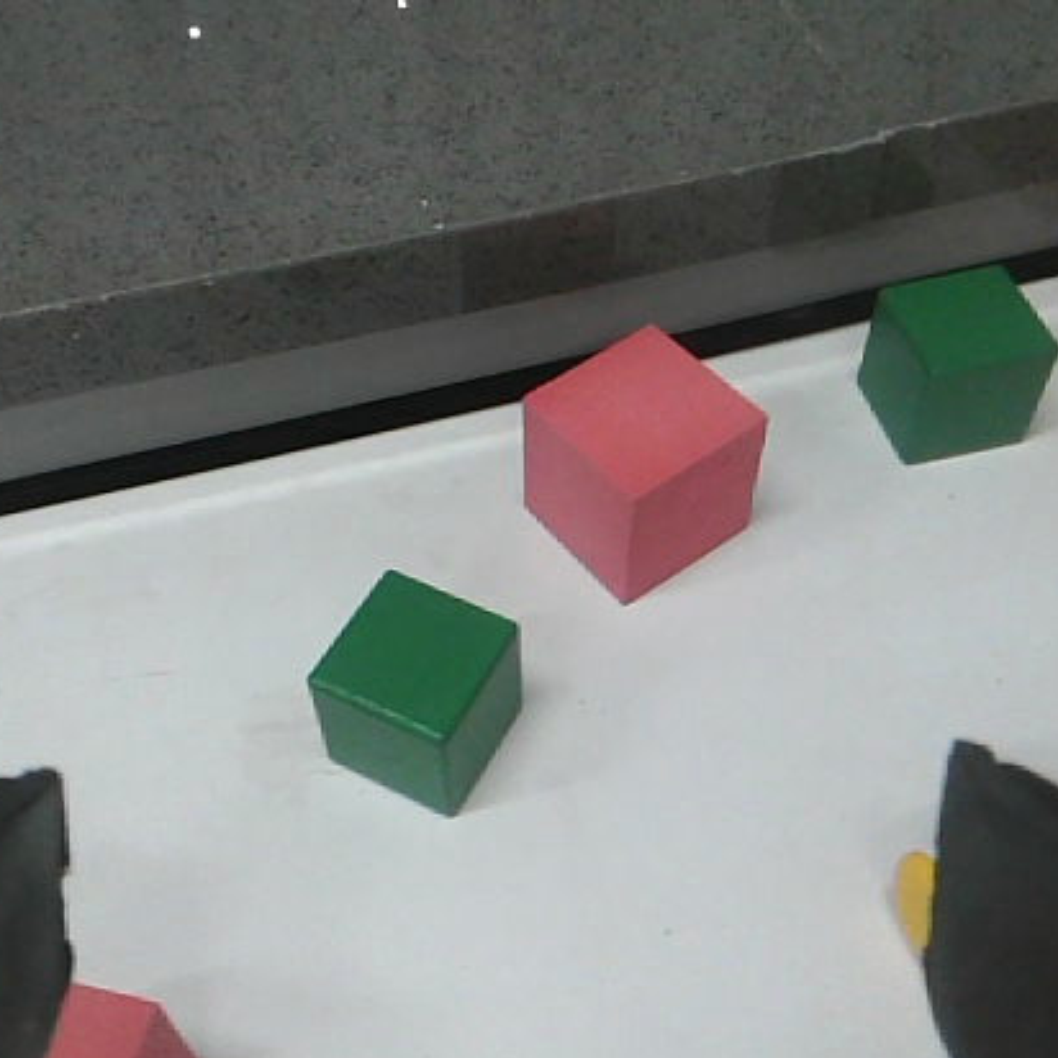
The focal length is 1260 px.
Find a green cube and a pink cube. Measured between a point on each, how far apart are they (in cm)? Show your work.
Green cube: pixel (422, 686), depth: about 37.9 cm
Pink cube: pixel (645, 458), depth: about 41.8 cm
Offset in the image plane: about 10.2 cm
Depth offset = 41.8 - 37.9 = 3.9 cm
Distance = sqrt(offset in the image plane^2 + depth offset^2) = sqrt(10.2^2 + 3.9^2) = 10.9 cm
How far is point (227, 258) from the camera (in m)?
0.43
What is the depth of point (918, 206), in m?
0.49
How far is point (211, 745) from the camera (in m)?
0.43
